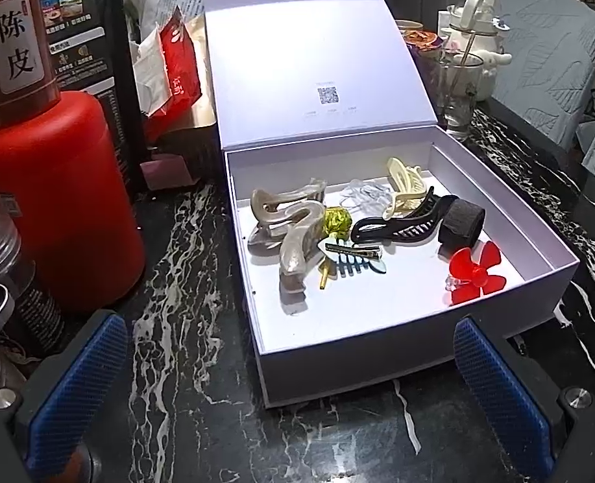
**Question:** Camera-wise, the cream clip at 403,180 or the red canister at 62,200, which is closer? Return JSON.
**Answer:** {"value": "red canister"}

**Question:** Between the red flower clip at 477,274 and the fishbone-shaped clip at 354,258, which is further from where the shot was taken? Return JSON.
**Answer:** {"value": "fishbone-shaped clip"}

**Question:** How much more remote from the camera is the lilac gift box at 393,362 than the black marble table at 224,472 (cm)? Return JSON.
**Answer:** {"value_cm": 3.0}

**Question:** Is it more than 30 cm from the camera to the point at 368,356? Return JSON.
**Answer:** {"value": false}

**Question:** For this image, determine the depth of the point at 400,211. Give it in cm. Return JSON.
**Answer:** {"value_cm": 34.1}

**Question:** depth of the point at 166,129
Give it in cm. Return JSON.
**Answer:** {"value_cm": 37.0}

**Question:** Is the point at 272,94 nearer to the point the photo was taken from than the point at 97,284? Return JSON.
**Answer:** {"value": false}

